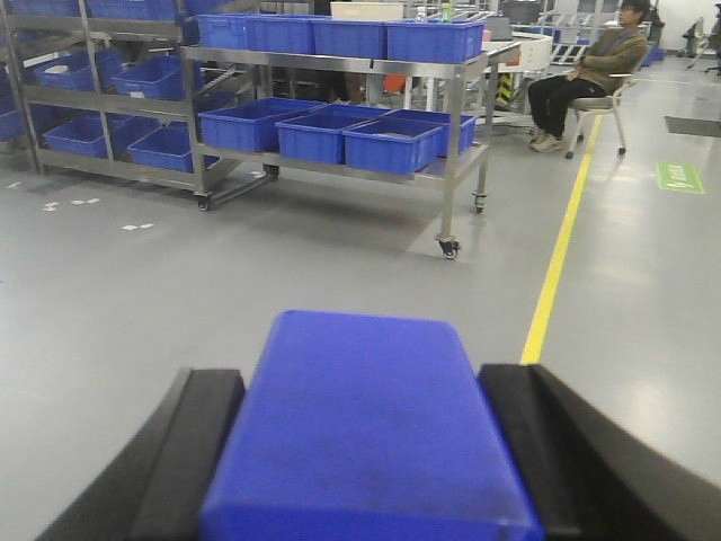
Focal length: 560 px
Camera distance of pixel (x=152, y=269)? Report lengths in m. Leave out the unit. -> 2.43
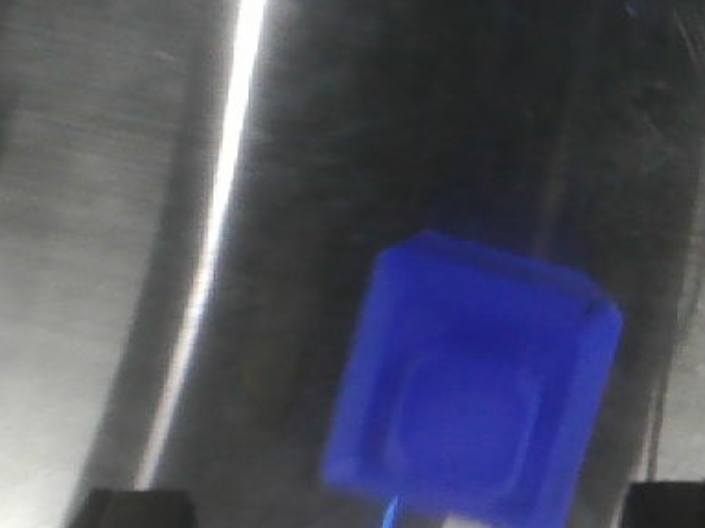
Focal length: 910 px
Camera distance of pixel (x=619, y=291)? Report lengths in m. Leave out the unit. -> 0.22
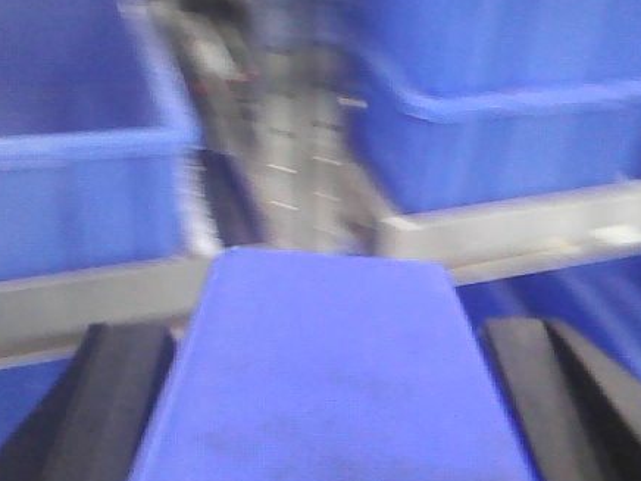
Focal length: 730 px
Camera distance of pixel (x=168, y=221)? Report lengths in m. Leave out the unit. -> 0.73
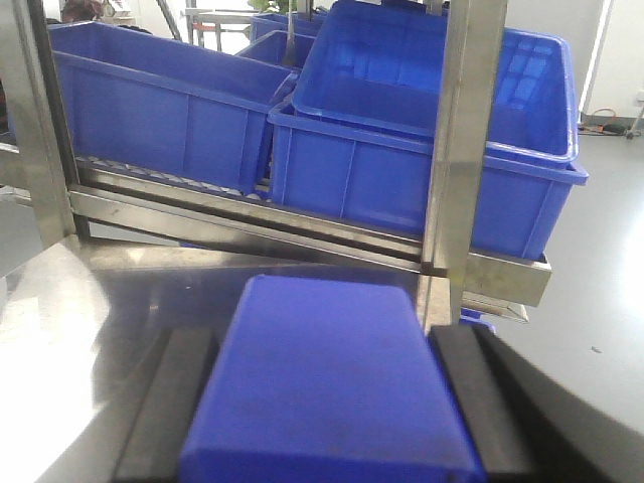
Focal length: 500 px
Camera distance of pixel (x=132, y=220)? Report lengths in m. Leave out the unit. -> 0.79
